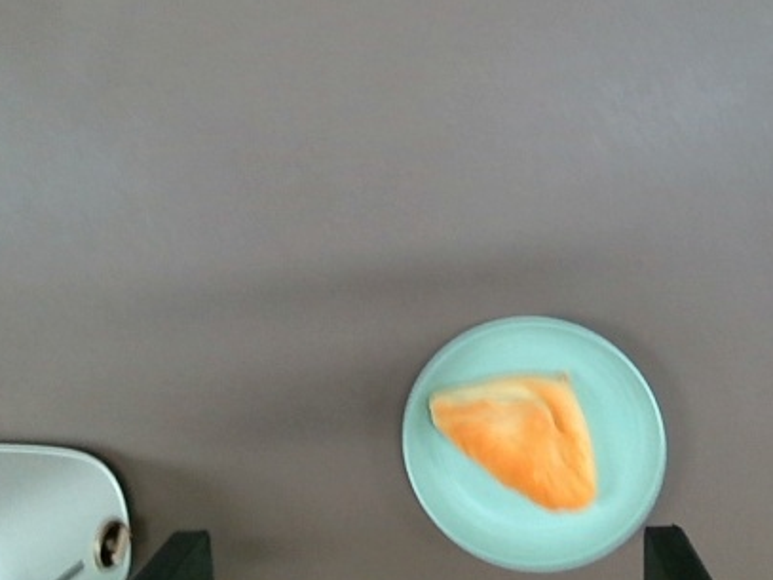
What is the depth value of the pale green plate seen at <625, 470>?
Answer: 56.6 cm
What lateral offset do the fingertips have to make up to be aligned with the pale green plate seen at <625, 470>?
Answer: 11.9 cm right
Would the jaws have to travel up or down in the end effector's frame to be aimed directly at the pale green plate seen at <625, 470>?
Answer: down
